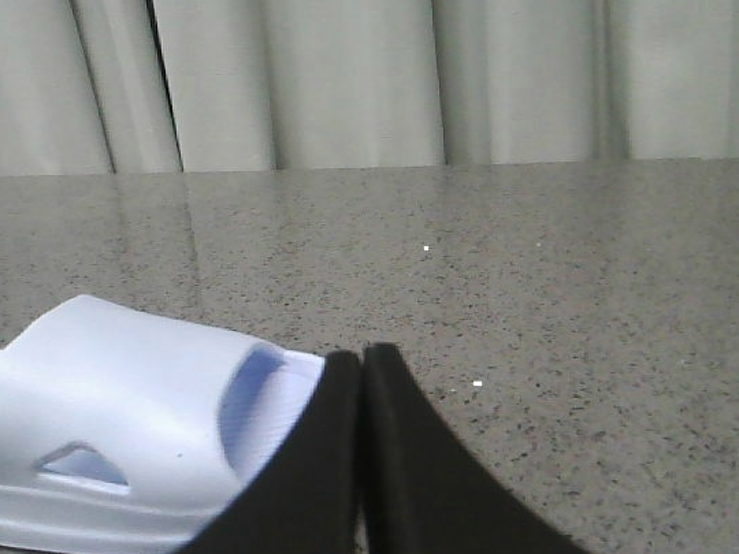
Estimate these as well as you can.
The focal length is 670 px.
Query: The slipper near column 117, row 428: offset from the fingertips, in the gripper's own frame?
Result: Left 0.078 meters; down 0.068 meters; forward 0.080 meters
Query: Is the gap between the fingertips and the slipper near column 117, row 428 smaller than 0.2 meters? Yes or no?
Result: Yes
